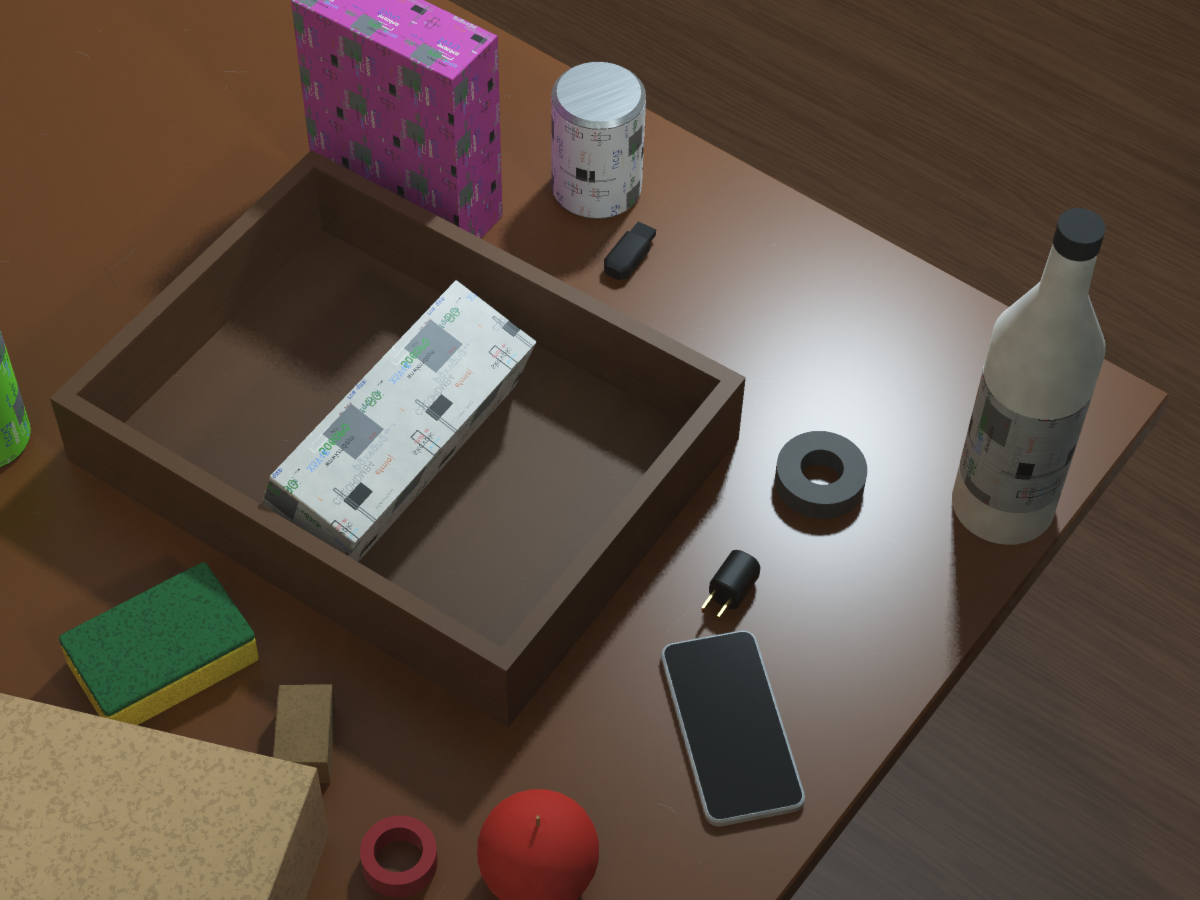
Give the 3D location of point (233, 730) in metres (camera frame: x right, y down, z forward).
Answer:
(-0.250, 0.191, 1.504)

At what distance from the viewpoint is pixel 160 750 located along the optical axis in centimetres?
138.8

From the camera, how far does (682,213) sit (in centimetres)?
179.6

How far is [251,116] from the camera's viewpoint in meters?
1.854

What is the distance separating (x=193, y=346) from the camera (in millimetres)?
1689

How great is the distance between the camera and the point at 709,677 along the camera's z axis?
152.6cm

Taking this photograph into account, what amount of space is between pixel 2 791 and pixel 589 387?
54.6 centimetres

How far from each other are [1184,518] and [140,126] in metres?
1.406

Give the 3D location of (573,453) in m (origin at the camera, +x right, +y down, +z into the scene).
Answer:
(-0.020, 0.003, 1.645)

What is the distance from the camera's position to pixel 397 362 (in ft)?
5.195

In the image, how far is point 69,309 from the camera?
67.88 inches

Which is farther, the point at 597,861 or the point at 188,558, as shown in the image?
the point at 188,558

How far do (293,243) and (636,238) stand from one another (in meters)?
0.272

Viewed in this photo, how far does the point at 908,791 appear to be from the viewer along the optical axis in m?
2.433

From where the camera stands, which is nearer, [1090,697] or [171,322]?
[171,322]

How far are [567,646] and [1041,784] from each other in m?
1.065

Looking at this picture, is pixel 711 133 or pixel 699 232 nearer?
pixel 699 232

